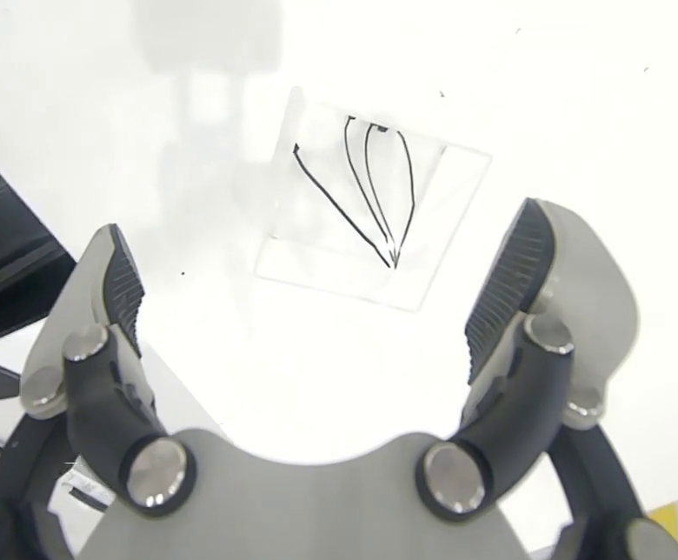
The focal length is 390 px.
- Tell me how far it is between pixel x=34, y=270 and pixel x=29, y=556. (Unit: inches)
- 24.2 inches
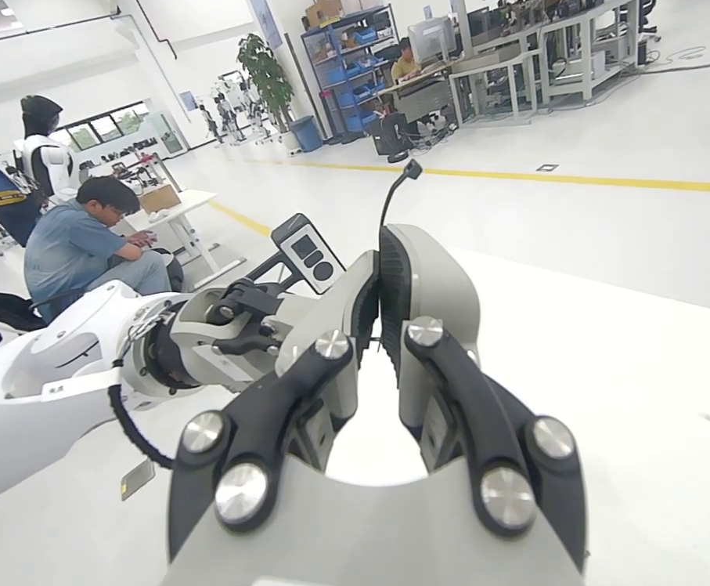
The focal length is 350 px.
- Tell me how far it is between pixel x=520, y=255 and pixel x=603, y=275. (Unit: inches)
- 15.9 inches
